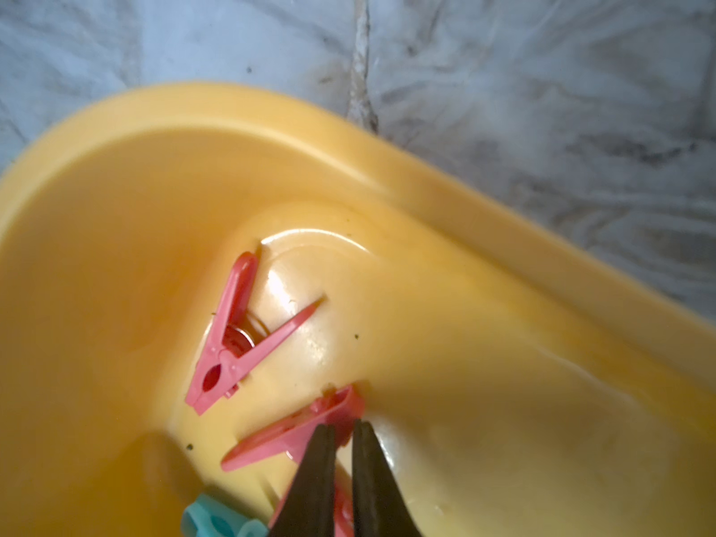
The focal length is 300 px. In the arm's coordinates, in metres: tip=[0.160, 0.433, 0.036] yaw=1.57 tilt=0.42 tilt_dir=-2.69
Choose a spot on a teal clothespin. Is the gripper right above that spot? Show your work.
Teal clothespin: at (209, 519)
Spot straight below the gripper: (347, 437)
Gap right in the picture ~ -0.053 m
Gap up in the picture ~ -0.039 m
Picture right, in the arm's axes = (cos(yaw), sin(yaw)) = (cos(1.57), sin(1.57)) = (0.001, 1.000)
Picture up, in the arm's axes = (-sin(yaw), cos(yaw)) = (-1.000, 0.001)
Move = gap right * picture right + gap up * picture up = -0.053 * (0.001, 1.000) + (-0.039) * (-1.000, 0.001) = (0.039, -0.053) m
Goal = tip + move = (0.160, 0.433) + (0.039, -0.053) = (0.199, 0.380) m
Length of the move = sqrt(0.039**2 + (-0.053)**2) = 0.066 m
Lined up (within 0.02 m)? 0.066 >= 0.02, so no
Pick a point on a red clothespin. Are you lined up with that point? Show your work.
Red clothespin: at (230, 356)
Spot straight below the gripper: (347, 437)
Gap right in the picture ~ -0.040 m
Gap up in the picture ~ 0.022 m
Picture right, in the arm's axes = (cos(yaw), sin(yaw)) = (cos(1.57), sin(1.57)) = (0.001, 1.000)
Picture up, in the arm's axes = (-sin(yaw), cos(yaw)) = (-1.000, 0.001)
Move = gap right * picture right + gap up * picture up = -0.040 * (0.001, 1.000) + 0.022 * (-1.000, 0.001) = (-0.022, -0.040) m
Goal = tip + move = (0.160, 0.433) + (-0.022, -0.040) = (0.138, 0.393) m
Length of the move = sqrt((-0.022)**2 + (-0.040)**2) = 0.046 m
Lined up (within 0.02 m)? 0.046 >= 0.02, so no
